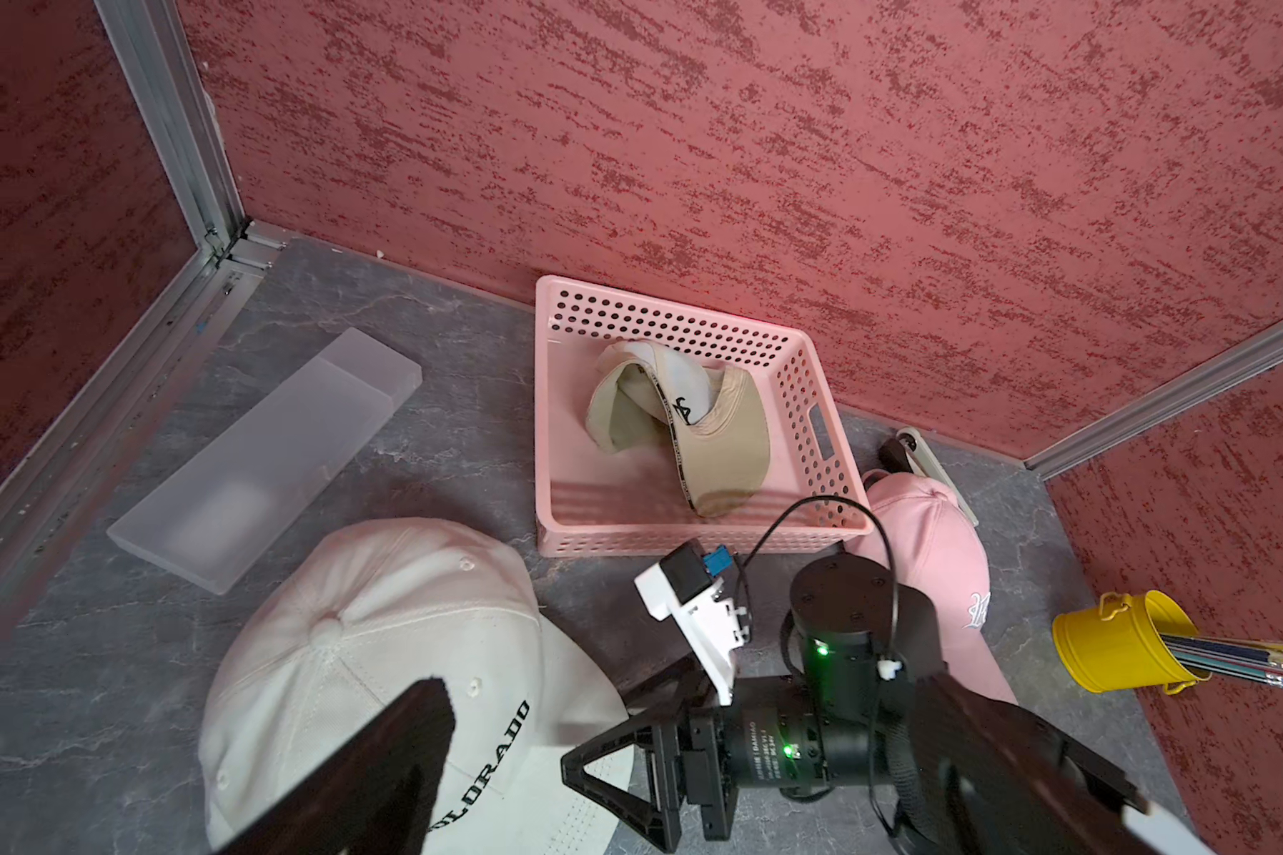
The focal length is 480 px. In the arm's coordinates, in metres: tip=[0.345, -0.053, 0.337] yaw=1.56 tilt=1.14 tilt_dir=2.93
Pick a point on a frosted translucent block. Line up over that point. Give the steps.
Frosted translucent block: at (259, 460)
Going straight down, the gripper lands at: (502, 769)
Gap right in the image: about -0.204 m
Gap up in the image: about 0.175 m
Image right, in the arm's axes = (cos(yaw), sin(yaw)) = (cos(1.56), sin(1.56)) = (0.011, 1.000)
Image up, in the arm's axes = (-sin(yaw), cos(yaw)) = (-1.000, 0.011)
Move = gap right * image right + gap up * image up = -0.204 * (0.011, 1.000) + 0.175 * (-1.000, 0.011) = (-0.177, -0.202) m
Goal = tip + move = (0.345, -0.053) + (-0.177, -0.202) = (0.168, -0.255) m
Distance to move = sqrt((-0.177)^2 + (-0.202)^2) = 0.269 m
Lined up before the move (within 0.02 m)? 0.269 >= 0.02, so no
